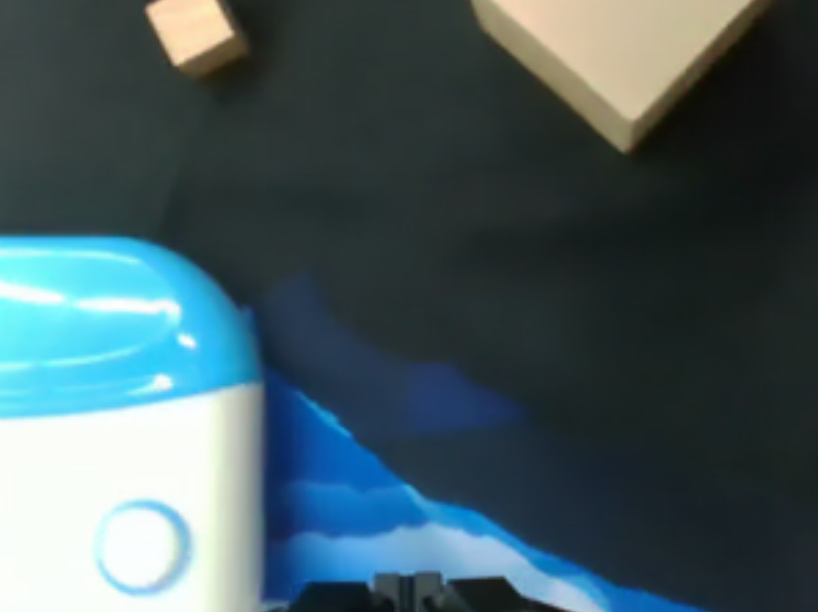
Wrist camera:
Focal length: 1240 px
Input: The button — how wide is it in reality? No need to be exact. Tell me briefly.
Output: The width across the button works out to 3 cm.
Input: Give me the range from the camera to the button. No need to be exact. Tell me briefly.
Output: The estimated depth of the button from the camera is 35 cm.
